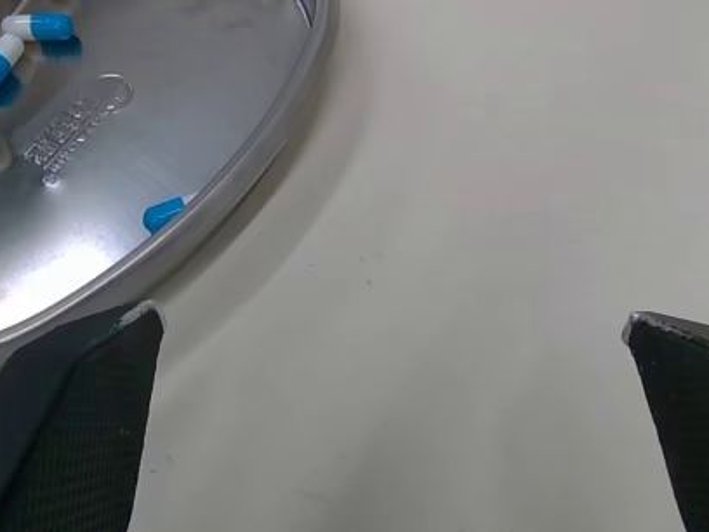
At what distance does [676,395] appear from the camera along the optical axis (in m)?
0.09

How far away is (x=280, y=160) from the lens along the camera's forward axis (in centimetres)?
18.4

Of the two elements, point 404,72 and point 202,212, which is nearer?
point 202,212

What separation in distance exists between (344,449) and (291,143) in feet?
0.28

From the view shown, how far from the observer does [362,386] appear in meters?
0.15

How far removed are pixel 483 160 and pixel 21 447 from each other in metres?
0.15

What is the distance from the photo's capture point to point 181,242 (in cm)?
15.0

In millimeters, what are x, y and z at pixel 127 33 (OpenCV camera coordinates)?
(-69, -70, 206)

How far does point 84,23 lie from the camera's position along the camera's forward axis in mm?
208

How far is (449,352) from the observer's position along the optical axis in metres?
0.16

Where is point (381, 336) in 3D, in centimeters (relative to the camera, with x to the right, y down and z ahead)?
(0.6, 1.7, 16.0)

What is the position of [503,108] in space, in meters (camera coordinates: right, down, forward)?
(0.042, -0.045, 0.195)

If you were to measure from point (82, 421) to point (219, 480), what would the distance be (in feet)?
0.25

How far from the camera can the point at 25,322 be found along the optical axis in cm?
13.9

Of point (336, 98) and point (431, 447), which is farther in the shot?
point (336, 98)

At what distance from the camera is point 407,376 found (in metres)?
0.15

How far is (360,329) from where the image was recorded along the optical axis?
0.16 m

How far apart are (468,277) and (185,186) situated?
0.08 m

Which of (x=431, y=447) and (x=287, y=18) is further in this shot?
(x=287, y=18)

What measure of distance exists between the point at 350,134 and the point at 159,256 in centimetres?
6.8

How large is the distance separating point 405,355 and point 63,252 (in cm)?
9.0
